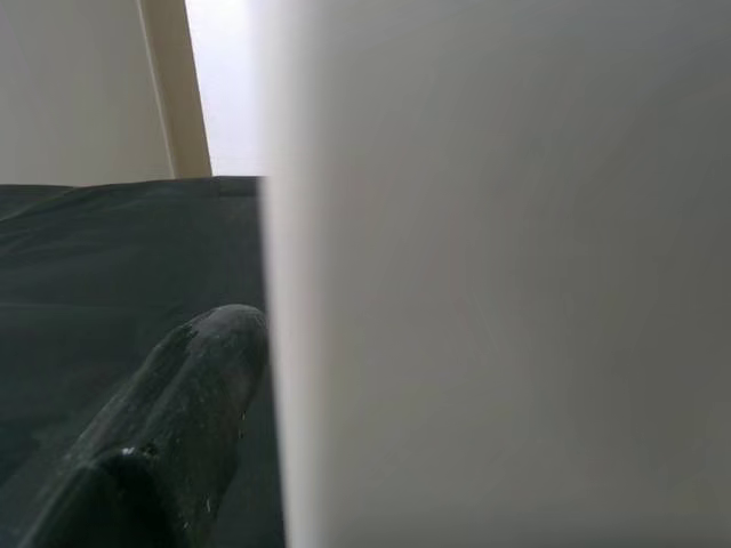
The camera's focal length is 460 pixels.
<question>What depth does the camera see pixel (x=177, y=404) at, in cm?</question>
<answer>6.2 centimeters</answer>
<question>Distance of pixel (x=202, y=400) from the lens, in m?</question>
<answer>0.066 meters</answer>
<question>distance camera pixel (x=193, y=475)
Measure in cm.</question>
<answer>6.4 centimeters</answer>
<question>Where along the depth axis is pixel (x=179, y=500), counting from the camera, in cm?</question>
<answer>6.0 centimeters</answer>
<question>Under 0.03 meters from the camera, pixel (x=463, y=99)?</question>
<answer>nope</answer>
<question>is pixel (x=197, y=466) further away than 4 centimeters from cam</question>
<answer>yep</answer>
